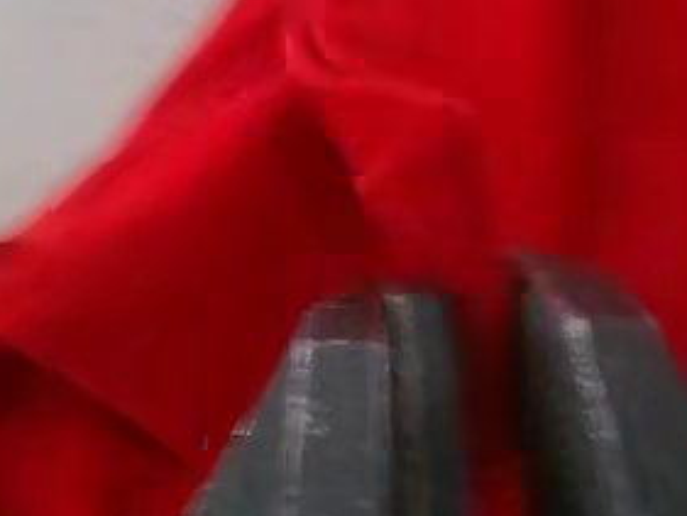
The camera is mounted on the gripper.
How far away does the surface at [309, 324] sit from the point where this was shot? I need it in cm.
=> approximately 8 centimetres
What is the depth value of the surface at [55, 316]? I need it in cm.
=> approximately 11 centimetres
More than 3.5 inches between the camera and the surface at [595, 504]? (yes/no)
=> no
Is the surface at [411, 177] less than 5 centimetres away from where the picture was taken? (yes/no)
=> no
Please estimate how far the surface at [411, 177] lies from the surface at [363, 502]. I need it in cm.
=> approximately 4 centimetres
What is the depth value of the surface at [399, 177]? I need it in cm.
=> approximately 10 centimetres
